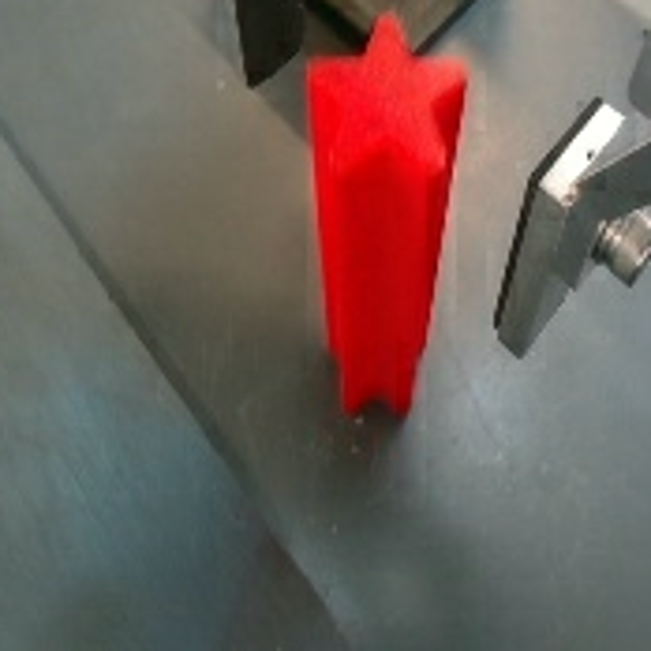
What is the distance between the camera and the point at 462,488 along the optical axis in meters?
0.19

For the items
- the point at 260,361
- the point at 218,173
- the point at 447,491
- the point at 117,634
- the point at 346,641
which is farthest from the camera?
the point at 218,173

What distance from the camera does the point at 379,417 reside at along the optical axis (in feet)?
0.67

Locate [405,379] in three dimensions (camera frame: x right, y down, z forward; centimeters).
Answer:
(2.6, 1.3, 18.7)

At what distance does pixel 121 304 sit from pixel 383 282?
0.396ft

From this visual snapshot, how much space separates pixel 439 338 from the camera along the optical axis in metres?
0.21

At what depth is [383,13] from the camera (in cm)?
26.3

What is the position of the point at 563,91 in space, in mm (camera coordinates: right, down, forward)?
(105, -78, 249)

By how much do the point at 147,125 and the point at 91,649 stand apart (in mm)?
174

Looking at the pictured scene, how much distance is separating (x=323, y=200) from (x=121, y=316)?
10.6 cm

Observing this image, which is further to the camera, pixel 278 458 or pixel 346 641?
pixel 278 458

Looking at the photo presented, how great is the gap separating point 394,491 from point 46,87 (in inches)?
8.16

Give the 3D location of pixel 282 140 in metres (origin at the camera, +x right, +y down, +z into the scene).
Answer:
(-0.018, -0.060, 0.248)

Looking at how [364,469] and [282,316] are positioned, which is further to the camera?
[282,316]

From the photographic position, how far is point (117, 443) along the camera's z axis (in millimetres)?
171

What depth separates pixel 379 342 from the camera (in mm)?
170

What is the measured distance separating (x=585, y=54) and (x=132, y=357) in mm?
217

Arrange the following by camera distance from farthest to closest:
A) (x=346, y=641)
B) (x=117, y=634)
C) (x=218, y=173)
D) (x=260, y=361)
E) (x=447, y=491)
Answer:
(x=218, y=173) > (x=260, y=361) > (x=447, y=491) > (x=346, y=641) > (x=117, y=634)

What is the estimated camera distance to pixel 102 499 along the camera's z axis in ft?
0.51

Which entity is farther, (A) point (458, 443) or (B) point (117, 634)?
(A) point (458, 443)

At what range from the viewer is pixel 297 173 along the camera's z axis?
24.2 cm

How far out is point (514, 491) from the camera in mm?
191
